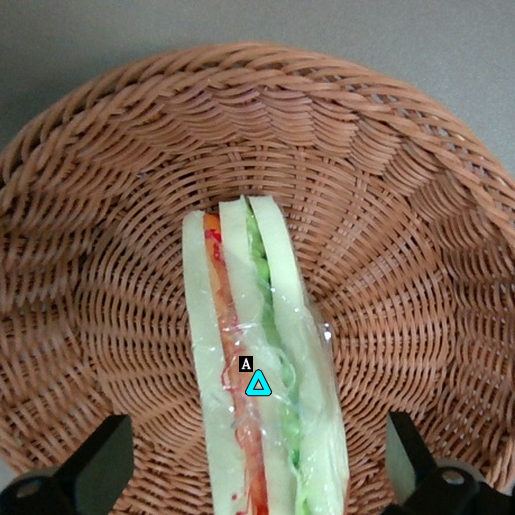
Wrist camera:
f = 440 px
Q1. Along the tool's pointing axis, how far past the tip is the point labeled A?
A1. 0.6 centimeters.

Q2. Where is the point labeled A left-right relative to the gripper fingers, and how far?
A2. 1.1 centimeters left.

